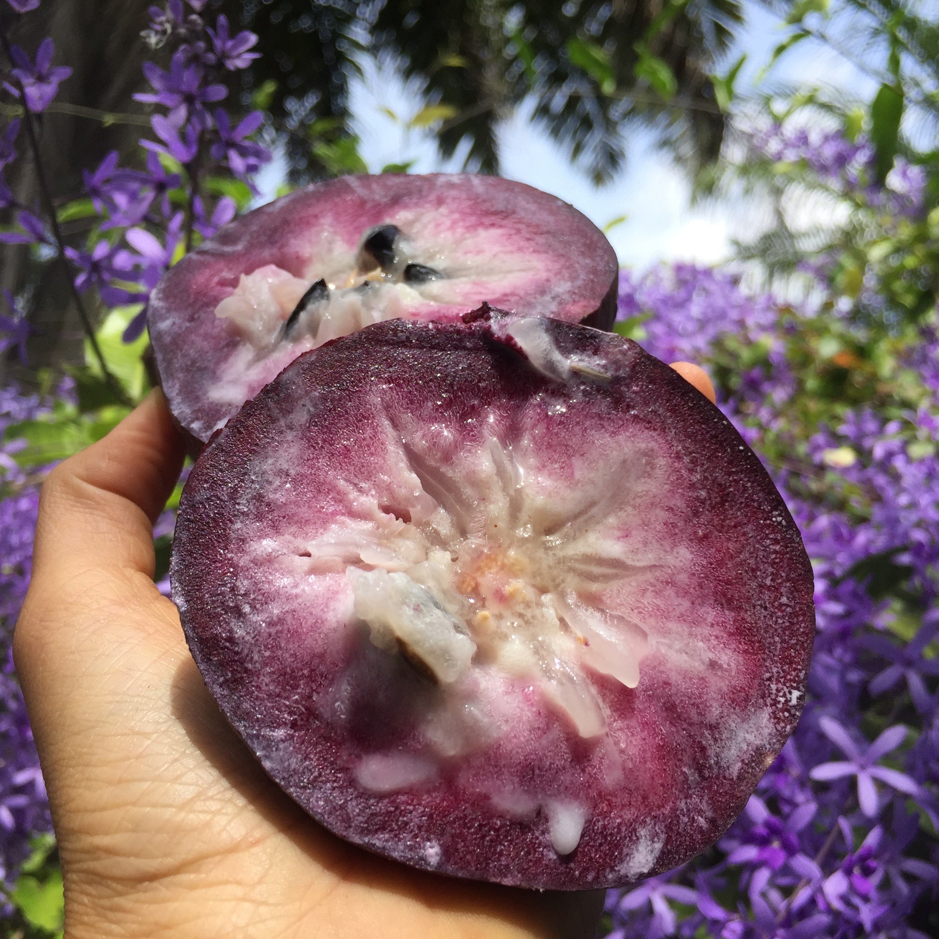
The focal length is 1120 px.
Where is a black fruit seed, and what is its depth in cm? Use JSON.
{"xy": [305, 305], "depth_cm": 17.1}
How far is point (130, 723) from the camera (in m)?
0.153
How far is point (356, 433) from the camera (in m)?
0.145
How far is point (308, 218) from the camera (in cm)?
19.2
